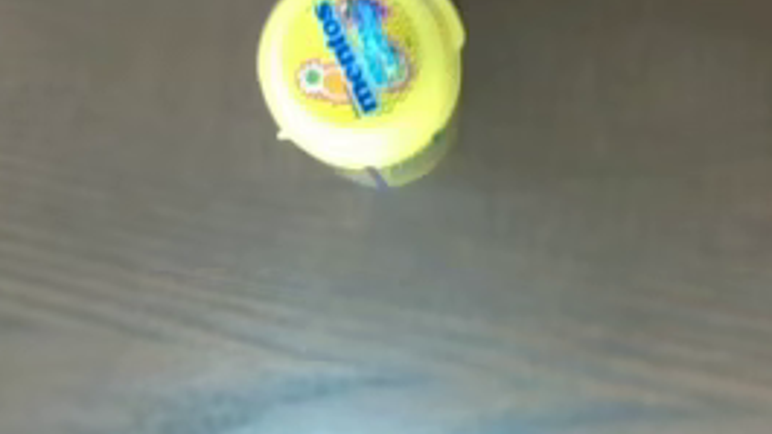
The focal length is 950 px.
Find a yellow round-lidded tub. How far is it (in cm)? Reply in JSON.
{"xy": [365, 33], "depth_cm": 25.7}
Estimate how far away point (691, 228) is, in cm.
35.2
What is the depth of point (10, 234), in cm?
34.2
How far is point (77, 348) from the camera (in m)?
0.341
